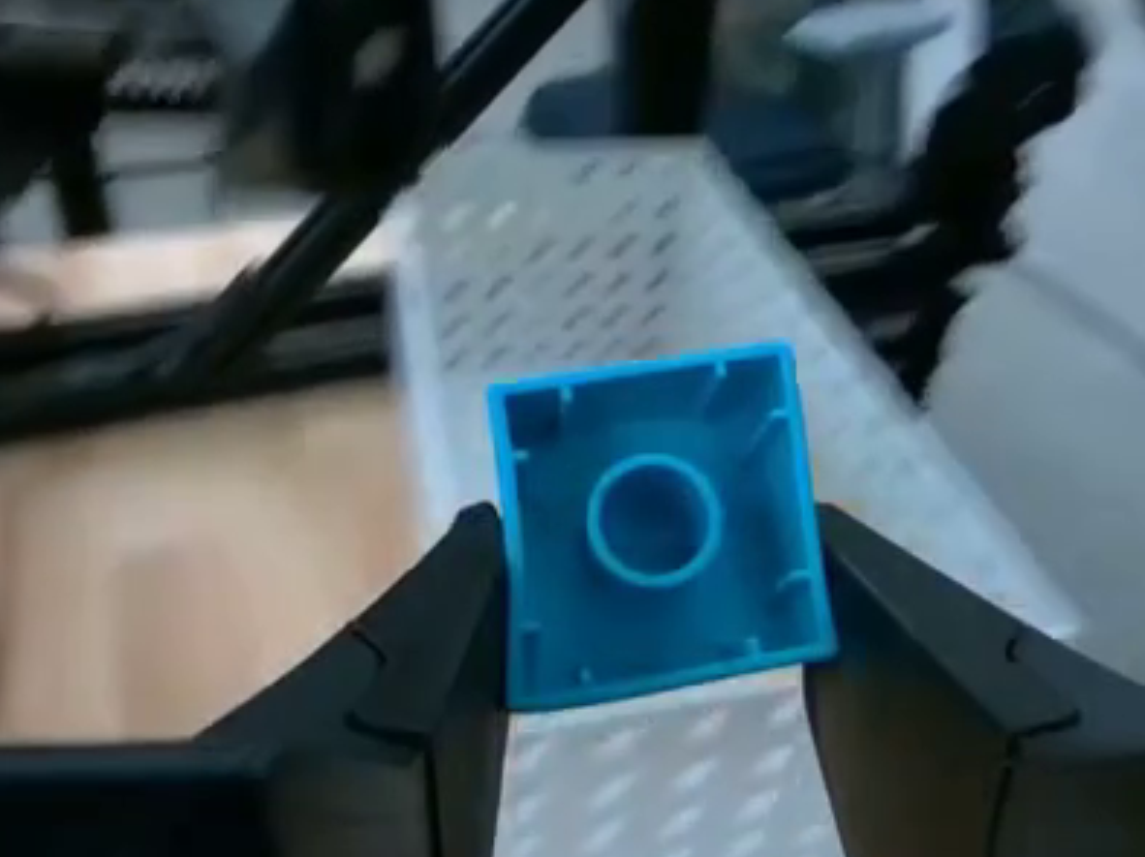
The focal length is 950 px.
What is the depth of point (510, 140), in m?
0.42
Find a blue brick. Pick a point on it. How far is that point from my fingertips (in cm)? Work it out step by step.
Where the fingertips would meet: pixel (660, 546), depth ≈ 11.0 cm
Blue brick: pixel (652, 524), depth ≈ 9.3 cm
Forward = object depth - fingertip depth = 9.3 - 11.0 = -1.7 cm
Right of the fingertips ≈ -0.2 cm
Down from the fingertips ≈ -0.5 cm
Total distance = sqrt(forward^2 + right^2 + down^2) = sqrt((-1.7)^2 + (-0.2)^2 + (-0.5)^2) = 1.8 cm
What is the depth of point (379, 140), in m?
0.20
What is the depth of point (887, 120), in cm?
137.1
